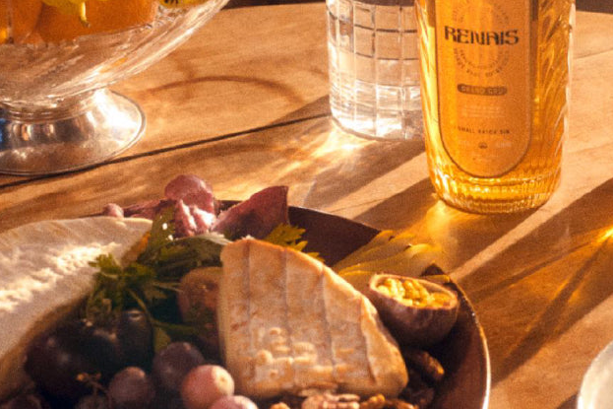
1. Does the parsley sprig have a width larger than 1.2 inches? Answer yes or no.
Yes
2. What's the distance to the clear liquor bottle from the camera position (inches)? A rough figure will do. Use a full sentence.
The clear liquor bottle appears at a camera distance of 38 inches.
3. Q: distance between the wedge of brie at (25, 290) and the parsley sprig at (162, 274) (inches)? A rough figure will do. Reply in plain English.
Straight-line distance, the wedge of brie at (25, 290) to the parsley sprig at (162, 274): 3 inches.
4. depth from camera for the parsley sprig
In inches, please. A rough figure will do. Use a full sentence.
The parsley sprig appears at a camera distance of 36 inches.
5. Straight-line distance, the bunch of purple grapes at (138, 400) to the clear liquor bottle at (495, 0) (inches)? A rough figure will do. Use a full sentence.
The vector from the bunch of purple grapes at (138, 400) to the clear liquor bottle at (495, 0) has a length of 11 inches.
